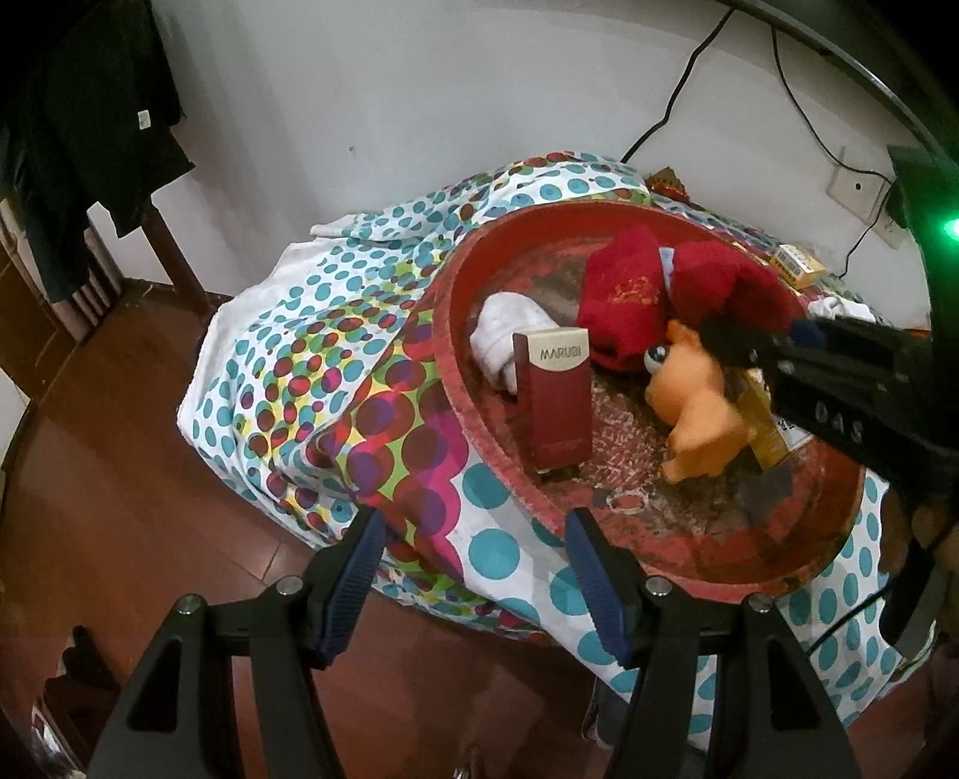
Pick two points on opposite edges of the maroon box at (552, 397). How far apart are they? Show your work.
True size ~ 6.3 cm
Opposite edges: (552, 328), (553, 470)
Size in pixels = sqrt((553 - 552)**2 + (470 - 328)**2) = 142 px
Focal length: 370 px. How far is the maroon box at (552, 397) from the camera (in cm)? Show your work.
Depth = focal length * true size / size in pixels = 370 * 6.3 / 142 = 16.4 cm
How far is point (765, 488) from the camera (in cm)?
17.3
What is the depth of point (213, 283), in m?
1.006
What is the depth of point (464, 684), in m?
0.629
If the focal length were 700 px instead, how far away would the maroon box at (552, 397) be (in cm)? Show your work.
Depth = focal length * true size / size in pixels = 700 * 6.3 / 142 = 31.1 cm
